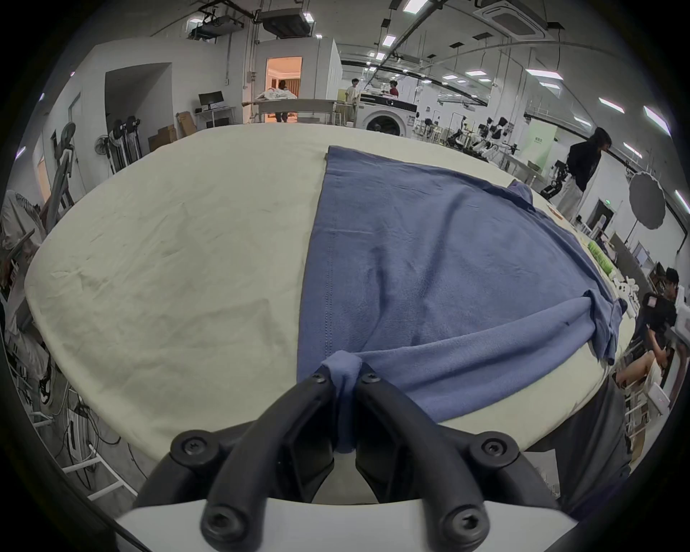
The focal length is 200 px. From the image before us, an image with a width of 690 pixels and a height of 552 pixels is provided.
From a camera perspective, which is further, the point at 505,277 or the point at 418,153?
the point at 418,153

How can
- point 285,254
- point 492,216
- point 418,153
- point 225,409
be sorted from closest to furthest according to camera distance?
point 225,409, point 285,254, point 492,216, point 418,153

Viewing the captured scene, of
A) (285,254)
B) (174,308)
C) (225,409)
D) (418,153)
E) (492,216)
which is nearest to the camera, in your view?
(225,409)

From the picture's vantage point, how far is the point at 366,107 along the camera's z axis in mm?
1531

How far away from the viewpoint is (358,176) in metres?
0.290

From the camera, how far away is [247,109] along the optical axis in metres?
4.369

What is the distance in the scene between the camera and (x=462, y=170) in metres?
0.517

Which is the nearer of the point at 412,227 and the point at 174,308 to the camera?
the point at 174,308

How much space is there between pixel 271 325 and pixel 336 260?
73 mm

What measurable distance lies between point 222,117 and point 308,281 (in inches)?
266.22

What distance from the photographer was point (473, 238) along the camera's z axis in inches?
8.70

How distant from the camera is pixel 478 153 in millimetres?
3736

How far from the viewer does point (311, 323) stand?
122mm

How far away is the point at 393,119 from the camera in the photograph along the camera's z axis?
5.310 ft

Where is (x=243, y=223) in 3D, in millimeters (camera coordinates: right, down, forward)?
(-101, -52, 180)

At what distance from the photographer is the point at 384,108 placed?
1.522 meters

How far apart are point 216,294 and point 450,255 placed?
0.209 metres

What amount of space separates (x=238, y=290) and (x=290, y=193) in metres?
0.151

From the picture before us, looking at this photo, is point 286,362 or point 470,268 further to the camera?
point 470,268

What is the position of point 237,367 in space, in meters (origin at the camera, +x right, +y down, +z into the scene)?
(-0.061, 0.051, 0.098)

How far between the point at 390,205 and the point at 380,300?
0.147 m

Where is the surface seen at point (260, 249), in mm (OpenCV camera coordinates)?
(-70, -22, 159)

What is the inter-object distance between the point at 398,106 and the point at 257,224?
7.098ft
